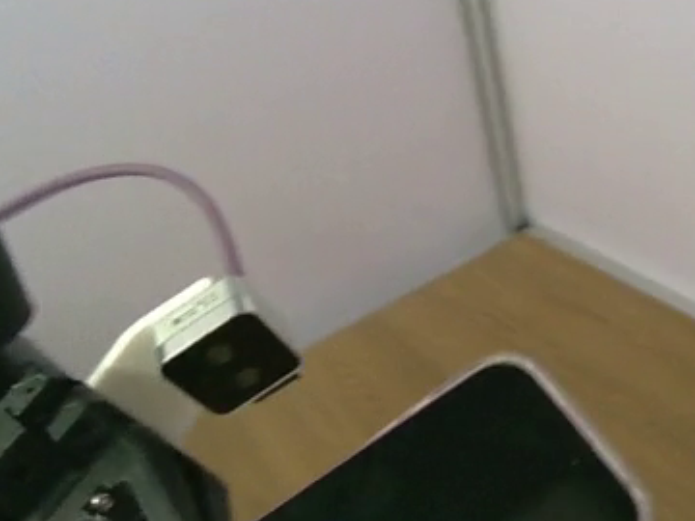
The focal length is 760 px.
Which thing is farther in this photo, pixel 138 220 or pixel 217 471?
pixel 138 220

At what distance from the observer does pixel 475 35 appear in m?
0.841

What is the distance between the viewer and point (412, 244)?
2.993 ft

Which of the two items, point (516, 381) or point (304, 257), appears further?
point (304, 257)

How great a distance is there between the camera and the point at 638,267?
0.779 meters

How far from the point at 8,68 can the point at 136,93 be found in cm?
10.2

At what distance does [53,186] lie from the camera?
28.31 inches

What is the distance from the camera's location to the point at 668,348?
0.661 m

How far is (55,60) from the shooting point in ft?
2.260

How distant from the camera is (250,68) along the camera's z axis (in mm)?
760

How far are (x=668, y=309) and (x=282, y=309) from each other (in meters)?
0.418

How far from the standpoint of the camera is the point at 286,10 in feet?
2.482

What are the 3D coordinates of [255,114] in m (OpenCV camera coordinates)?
(-0.089, -0.144, 0.778)

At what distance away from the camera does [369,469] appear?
0.718 feet

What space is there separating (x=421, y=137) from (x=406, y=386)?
300mm

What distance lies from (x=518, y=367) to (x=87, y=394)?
0.475 feet

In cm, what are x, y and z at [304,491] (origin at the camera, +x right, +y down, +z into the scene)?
(-1.2, 6.8, 22.2)

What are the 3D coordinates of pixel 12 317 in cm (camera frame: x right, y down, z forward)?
(-13.0, 2.3, 31.4)

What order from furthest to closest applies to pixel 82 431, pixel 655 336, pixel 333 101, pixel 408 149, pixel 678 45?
pixel 408 149 → pixel 333 101 → pixel 655 336 → pixel 678 45 → pixel 82 431

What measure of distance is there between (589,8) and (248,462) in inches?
20.61

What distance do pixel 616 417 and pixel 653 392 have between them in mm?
43

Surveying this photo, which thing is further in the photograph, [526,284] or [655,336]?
[526,284]

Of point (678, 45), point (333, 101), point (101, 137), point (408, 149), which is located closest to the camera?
point (678, 45)
